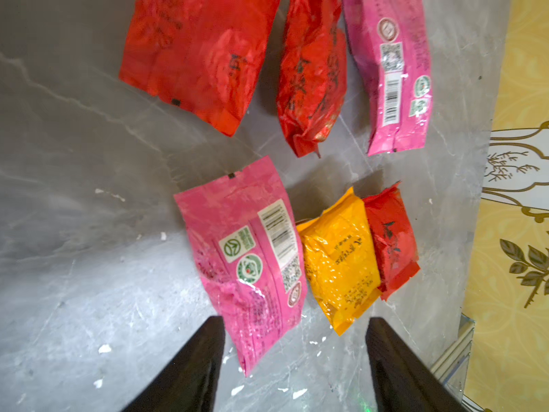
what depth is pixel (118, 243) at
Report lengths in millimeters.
122 mm.

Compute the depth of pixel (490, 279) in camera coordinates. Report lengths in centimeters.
43.8 cm.

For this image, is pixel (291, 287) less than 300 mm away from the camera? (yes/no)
Yes.

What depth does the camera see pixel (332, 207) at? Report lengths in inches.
6.2 in.

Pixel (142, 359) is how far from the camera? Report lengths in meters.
0.138 m.

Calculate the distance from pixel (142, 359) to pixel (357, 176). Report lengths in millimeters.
196 mm.

